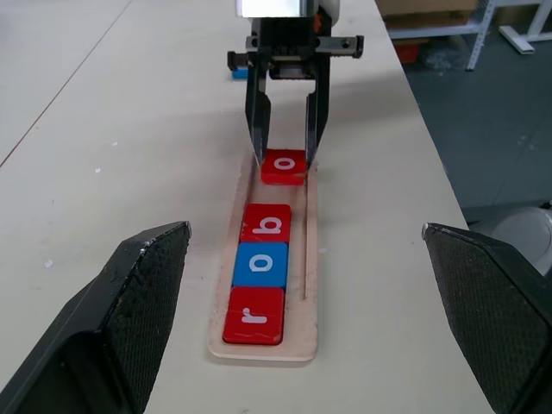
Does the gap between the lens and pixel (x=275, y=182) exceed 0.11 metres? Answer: Yes.
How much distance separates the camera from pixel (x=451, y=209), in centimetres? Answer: 22.6 centimetres.
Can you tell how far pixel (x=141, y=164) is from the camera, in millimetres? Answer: 274 millimetres.
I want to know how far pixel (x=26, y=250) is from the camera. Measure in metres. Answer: 0.224 metres.
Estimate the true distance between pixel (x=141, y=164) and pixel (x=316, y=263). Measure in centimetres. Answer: 16.5 centimetres.
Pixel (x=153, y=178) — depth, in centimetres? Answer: 26.2 centimetres.
